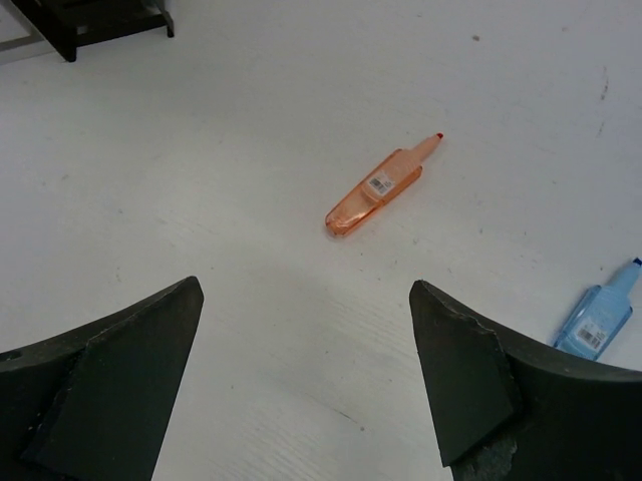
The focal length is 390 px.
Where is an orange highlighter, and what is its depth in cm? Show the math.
Position in the image: (399, 169)
Edges: (329, 230), (442, 134)
Size in pixels = √((442 - 329)² + (230 - 134)²) = 148 px
Real size ≈ 11.7 cm
Depth = focal length × real size / size in pixels = 390 × 11.7 / 148 = 30.8 cm
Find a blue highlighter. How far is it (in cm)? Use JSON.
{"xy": [603, 311], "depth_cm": 24.5}
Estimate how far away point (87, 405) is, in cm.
7.9
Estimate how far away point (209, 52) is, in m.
0.37
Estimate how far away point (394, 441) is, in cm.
24.4
